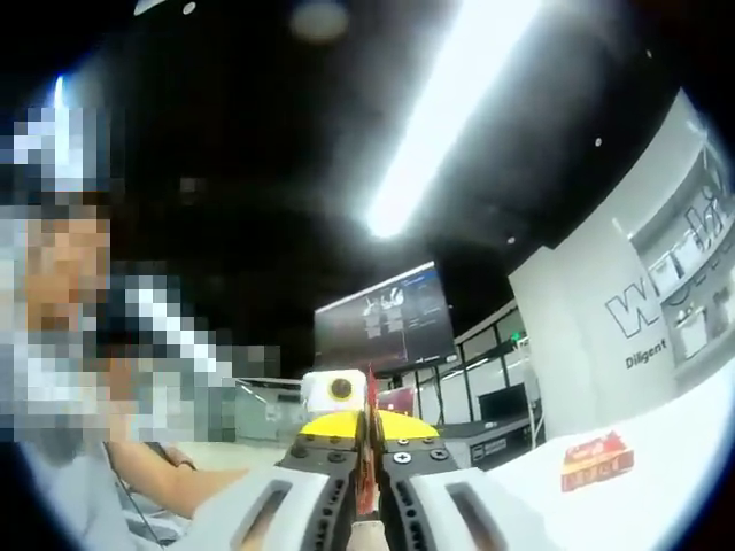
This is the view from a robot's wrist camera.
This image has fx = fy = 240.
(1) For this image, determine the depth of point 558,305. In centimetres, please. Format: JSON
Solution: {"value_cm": 210.8}
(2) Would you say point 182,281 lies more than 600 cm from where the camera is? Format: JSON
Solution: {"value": false}
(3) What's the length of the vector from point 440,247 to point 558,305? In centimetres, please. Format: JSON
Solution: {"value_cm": 155.0}
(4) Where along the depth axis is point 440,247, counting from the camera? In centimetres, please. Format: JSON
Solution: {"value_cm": 257.1}
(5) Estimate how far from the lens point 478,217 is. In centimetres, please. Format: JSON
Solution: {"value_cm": 219.3}
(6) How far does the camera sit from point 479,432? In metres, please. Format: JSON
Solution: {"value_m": 2.005}
